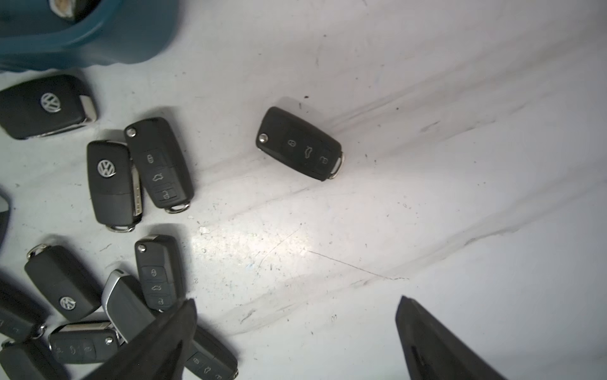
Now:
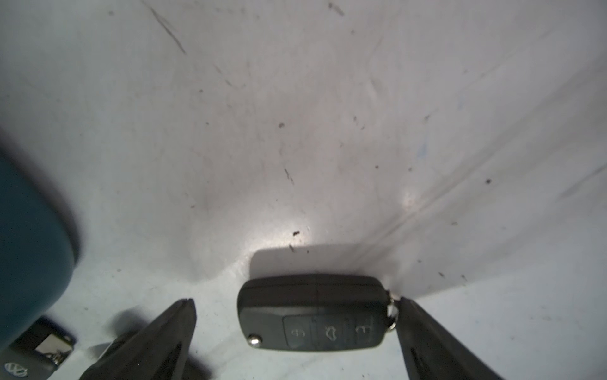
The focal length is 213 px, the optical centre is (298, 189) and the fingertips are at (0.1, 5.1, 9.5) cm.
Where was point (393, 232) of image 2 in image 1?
[352, 118]
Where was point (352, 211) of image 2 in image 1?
[338, 97]
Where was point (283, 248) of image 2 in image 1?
[297, 102]
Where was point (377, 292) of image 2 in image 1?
[337, 142]
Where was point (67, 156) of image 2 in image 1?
out of view
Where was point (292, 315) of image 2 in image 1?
[293, 129]
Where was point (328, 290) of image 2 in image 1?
[314, 129]
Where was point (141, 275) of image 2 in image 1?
[198, 83]
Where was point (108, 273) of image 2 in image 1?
[173, 72]
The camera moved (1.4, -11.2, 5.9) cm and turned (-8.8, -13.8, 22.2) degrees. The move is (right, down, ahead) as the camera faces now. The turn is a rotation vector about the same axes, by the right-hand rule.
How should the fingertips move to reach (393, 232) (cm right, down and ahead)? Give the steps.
Same point in image 1: (352, 118)
Lens distortion: small
Without the rotation = (352, 118) rotated by (8.8, 13.8, -22.2) degrees = (372, 43)
Disparity in y = 43 - 232 = -189 px
Pixels from centre = 43 - 189 = -146 px
Depth = (focal length * move down - pixels from centre * move ahead) / disparity = (213 * (-11.2) - (-146) * 5.9) / (-189) = (-2385.6 - (-861.4)) / (-189) = -1524.2 / (-189) = 8.1 cm
Right of the camera = (x - centre x) * depth / focal length = (393 - 298) * 8.1 / 213 = 3.6 cm
Down from the camera = (y - centre y) * depth / focal length = (232 - 189) * 8.1 / 213 = 1.6 cm
Offset = (right, down, depth) - fingertips = (3.6, 1.6, 8.1) - (0.1, 5.1, 9.5) = (3.5, -3.5, -1.4) cm
Between the fingers? no
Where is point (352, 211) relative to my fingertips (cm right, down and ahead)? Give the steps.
Same point in image 1: (338, 97)
Lens distortion: small
Without the rotation = (338, 97) rotated by (8.8, 13.8, -22.2) degrees = (348, 28)
Disparity in y = 28 - 211 = -183 px
Pixels from centre = 28 - 189 = -161 px
Depth = (focal length * move down - pixels from centre * move ahead) / disparity = (213 * (-11.2) - (-161) * 5.9) / (-183) = (-2385.6 - (-949.9)) / (-183) = -1435.7 / (-183) = 7.8 cm
Right of the camera = (x - centre x) * depth / focal length = (352 - 298) * 7.8 / 213 = 2.0 cm
Down from the camera = (y - centre y) * depth / focal length = (211 - 189) * 7.8 / 213 = 0.8 cm
Offset = (right, down, depth) - fingertips = (2.0, 0.8, 7.8) - (0.1, 5.1, 9.5) = (1.9, -4.3, -1.7) cm
Between the fingers? no
